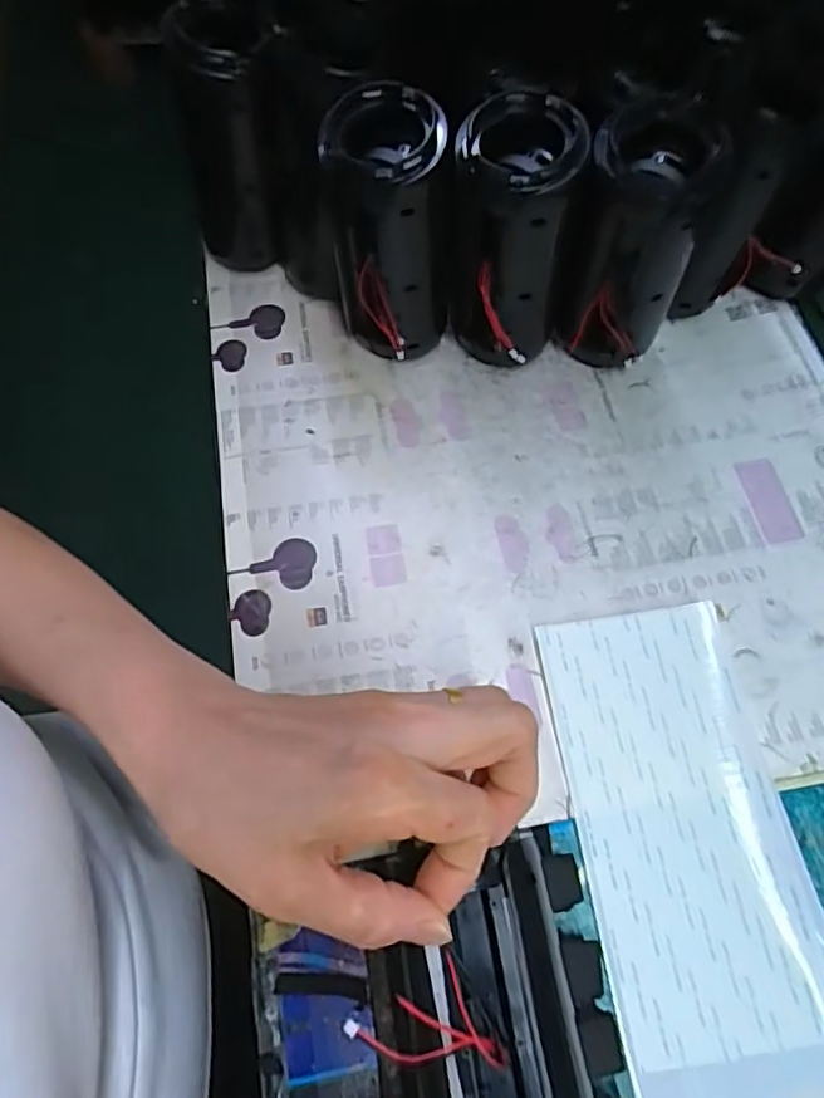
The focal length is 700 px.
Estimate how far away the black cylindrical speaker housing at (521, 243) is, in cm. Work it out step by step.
Edge pixels: (537, 89), (476, 360)
Physical size: about 15.5 cm
Size in the image = sqrt((537 - 476)^2 + (360 - 89)^2) = 278 px
Depth = focal length * physical size / size in the image = 700 * 15.5 / 278 = 39.0 cm
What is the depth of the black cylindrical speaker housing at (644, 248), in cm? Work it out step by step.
Edge pixels: (684, 98), (575, 359)
Physical size: about 15.8 cm
Size in the image = sqrt((684 - 575)^2 + (359 - 98)^2) = 283 px
Depth = focal length * physical size / size in the image = 700 * 15.8 / 283 = 39.1 cm
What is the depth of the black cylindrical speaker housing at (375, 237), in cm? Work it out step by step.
Edge pixels: (381, 82), (381, 358)
Physical size: about 15.4 cm
Size in the image = 358 - 82 = 276 px
Depth = focal length * physical size / size in the image = 700 * 15.4 / 276 = 39.1 cm
